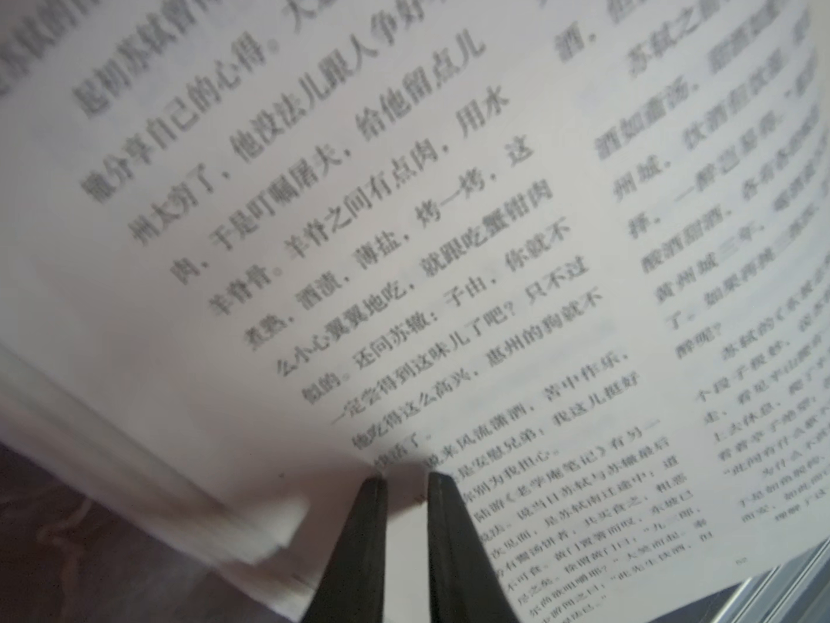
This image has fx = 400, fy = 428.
Next target the book near <457, 225>: what gripper-frame move gets the fingertips there?
a: right: 0.8 cm, up: 6.3 cm, forward: 0.3 cm
b: right: 0.8 cm, down: 6.3 cm, forward: 0.3 cm
a: right: 0.8 cm, up: 6.3 cm, forward: 0.3 cm
